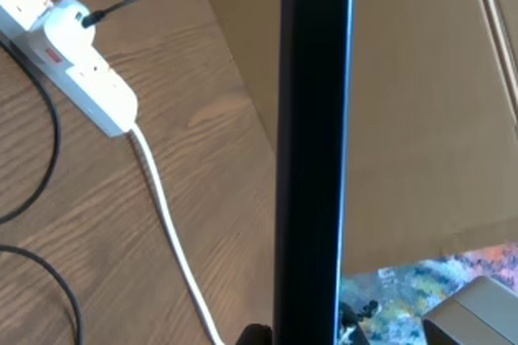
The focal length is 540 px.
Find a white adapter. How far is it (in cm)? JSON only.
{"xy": [40, 25], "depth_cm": 49.1}
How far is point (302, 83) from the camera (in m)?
0.07
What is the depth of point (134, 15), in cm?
72.0
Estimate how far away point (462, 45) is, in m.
0.89
